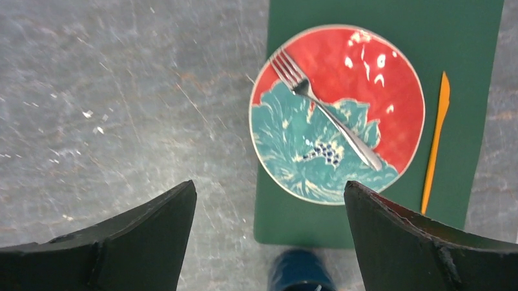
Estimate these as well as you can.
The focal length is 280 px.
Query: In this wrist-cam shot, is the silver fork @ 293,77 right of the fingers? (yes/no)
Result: yes
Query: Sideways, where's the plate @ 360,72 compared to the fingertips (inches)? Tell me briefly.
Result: Roughly 4.3 inches right for the plate @ 360,72.
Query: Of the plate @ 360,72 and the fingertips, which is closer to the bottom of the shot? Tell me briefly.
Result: The fingertips are nearer the bottom of the shot than the plate @ 360,72.
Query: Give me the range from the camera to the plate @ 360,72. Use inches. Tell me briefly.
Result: The depth is 13.6 inches.
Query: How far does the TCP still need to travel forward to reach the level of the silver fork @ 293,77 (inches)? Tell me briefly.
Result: Around 8.1 inches forward.
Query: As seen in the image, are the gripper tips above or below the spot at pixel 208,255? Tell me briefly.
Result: In the image, the gripper tips are above the spot at pixel 208,255.
